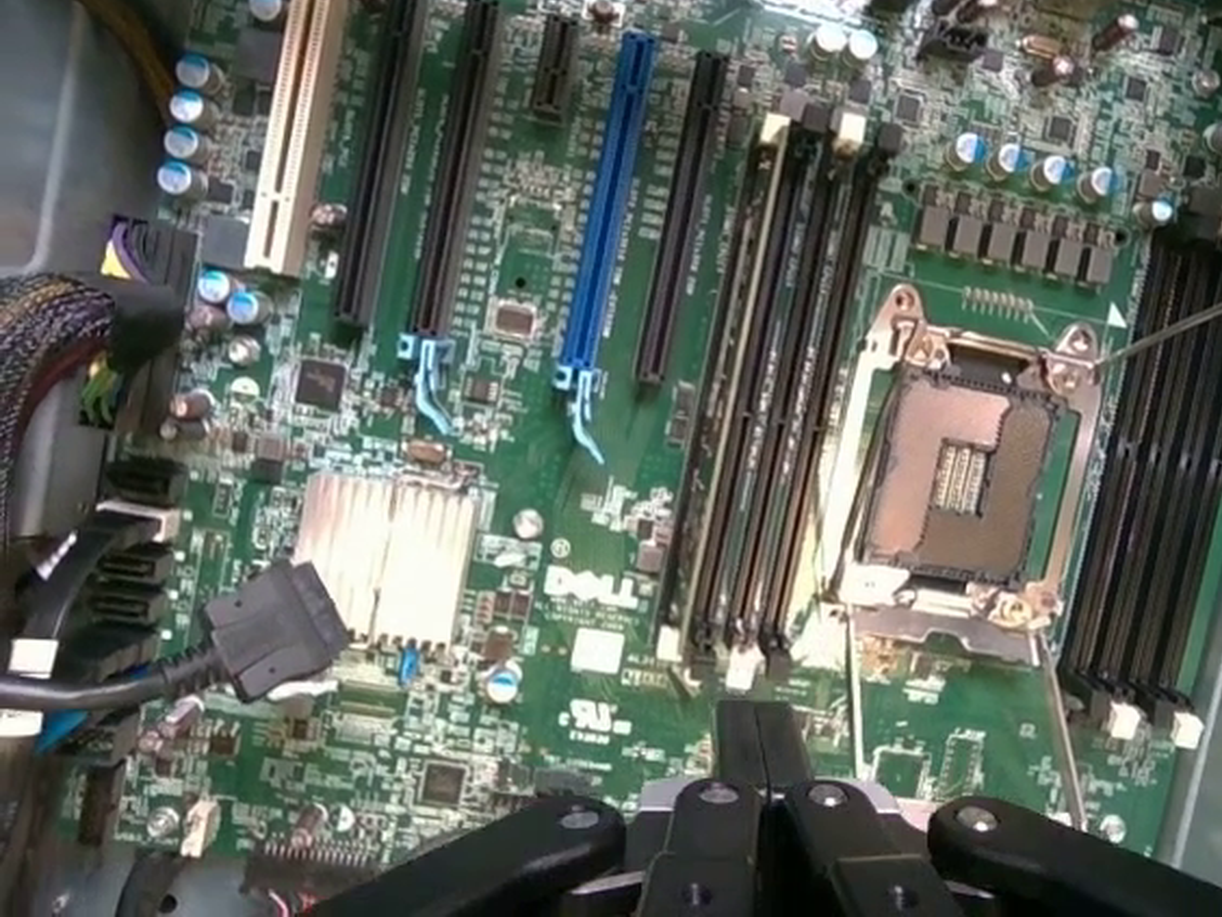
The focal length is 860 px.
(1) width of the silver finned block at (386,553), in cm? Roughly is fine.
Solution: Approximately 4 cm.
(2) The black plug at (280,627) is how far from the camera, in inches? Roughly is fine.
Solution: Approximately 7 in.
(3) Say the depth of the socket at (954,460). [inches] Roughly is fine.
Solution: Approximately 10 in.
